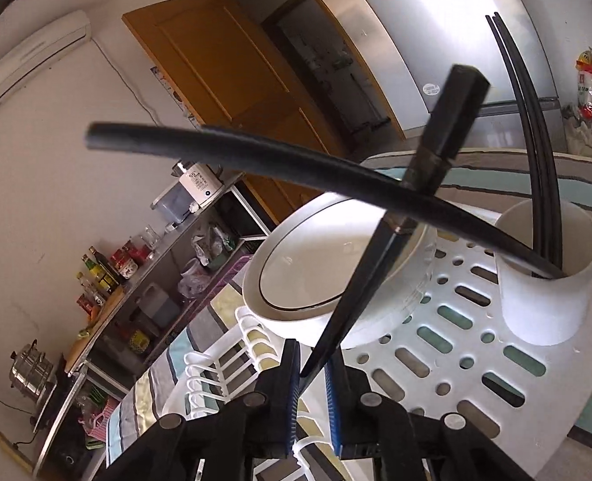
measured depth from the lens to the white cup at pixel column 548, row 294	3.3 in
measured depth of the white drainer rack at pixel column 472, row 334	5.7 in
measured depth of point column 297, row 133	63.9 in
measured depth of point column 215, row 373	10.3 in
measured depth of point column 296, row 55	108.8 in
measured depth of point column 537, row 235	4.4 in
